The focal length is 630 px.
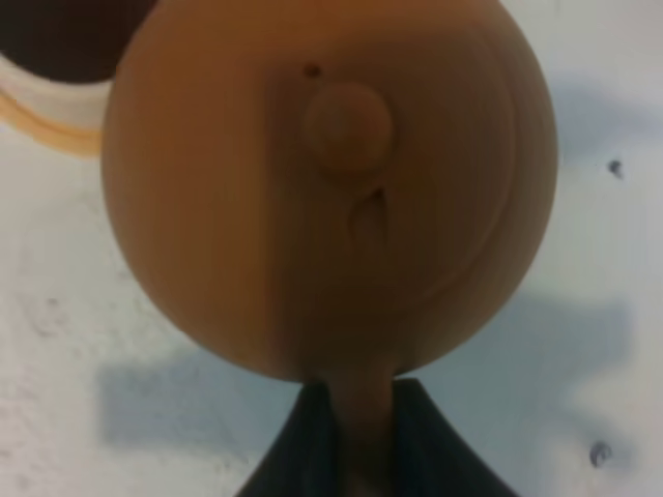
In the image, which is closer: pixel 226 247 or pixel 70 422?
pixel 226 247

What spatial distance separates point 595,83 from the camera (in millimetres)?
225

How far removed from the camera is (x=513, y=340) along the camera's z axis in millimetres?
213

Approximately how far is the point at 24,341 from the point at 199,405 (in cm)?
4.9

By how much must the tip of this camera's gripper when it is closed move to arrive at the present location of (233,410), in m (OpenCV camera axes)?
(-0.031, 0.016, 0.062)

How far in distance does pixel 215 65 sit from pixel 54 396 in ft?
0.331

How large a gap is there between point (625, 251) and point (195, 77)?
173mm

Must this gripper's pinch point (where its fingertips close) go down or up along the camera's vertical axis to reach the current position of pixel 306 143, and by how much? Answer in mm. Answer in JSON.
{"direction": "up", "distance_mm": 50}

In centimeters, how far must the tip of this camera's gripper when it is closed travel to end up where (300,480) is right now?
3.7

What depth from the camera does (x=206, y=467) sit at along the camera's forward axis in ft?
0.593

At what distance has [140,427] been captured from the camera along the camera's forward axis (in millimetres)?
174

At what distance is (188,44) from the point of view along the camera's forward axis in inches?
4.76

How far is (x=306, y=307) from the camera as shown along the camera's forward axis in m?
0.120

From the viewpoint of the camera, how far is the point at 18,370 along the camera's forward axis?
0.164 meters

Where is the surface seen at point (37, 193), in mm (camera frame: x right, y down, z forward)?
(-76, -15, 164)

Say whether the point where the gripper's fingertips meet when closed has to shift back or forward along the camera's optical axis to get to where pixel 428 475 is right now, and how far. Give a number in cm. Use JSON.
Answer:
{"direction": "back", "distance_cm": 3.7}

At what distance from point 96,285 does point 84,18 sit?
69 mm

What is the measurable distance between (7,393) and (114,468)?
0.112 feet

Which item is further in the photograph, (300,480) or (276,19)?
(276,19)

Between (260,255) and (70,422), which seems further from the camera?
(70,422)

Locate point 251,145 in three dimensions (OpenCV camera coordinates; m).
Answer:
(-0.016, -0.020, 0.119)

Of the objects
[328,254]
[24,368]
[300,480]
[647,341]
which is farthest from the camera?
[647,341]

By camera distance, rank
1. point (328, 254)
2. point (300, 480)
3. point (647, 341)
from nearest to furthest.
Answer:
point (300, 480)
point (328, 254)
point (647, 341)

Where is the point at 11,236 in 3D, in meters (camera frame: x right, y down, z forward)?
(-0.082, -0.004, 0.163)

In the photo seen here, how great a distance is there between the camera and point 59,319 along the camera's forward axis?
0.167 metres

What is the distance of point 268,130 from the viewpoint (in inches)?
4.70

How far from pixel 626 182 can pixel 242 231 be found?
0.165 metres
